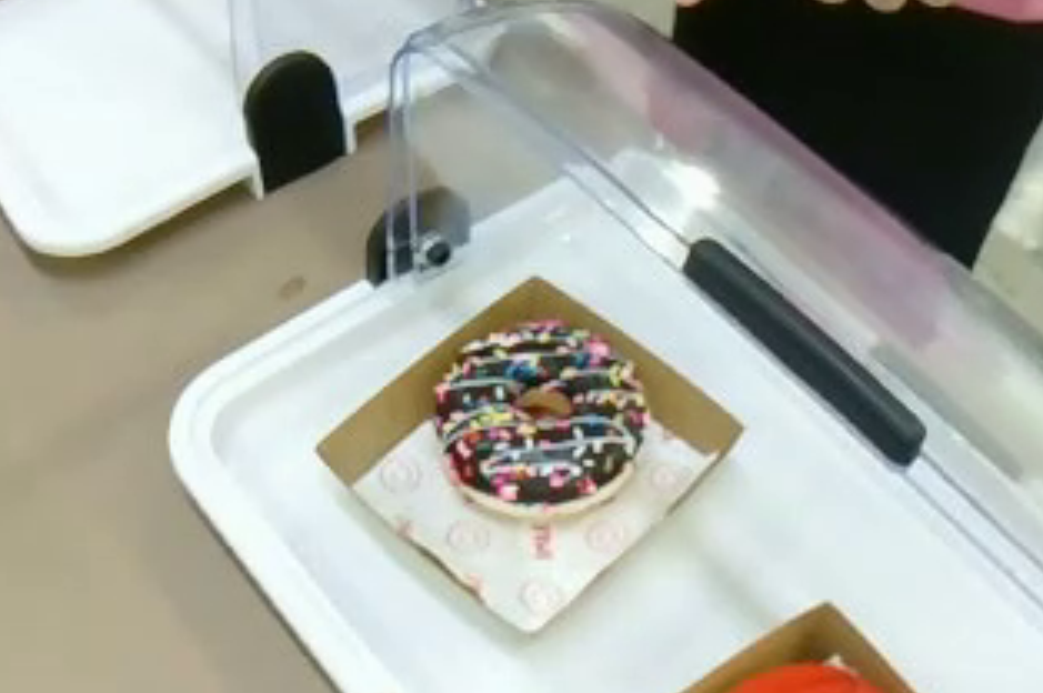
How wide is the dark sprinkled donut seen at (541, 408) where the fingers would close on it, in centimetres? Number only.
9.1
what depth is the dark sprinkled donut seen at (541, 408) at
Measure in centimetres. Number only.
52.2
